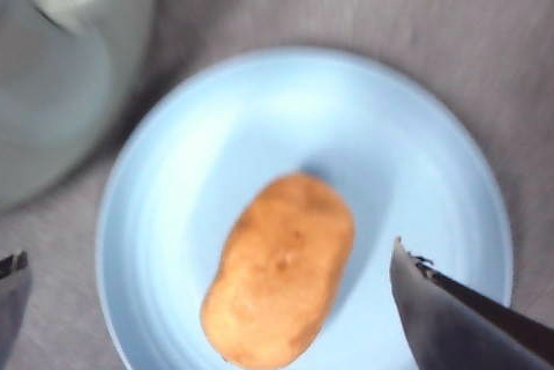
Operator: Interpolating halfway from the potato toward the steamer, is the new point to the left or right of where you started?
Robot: left
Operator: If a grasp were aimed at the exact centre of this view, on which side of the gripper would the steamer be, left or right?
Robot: left
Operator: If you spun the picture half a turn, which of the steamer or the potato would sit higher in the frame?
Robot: the potato
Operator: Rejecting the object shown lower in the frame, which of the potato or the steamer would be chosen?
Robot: the steamer
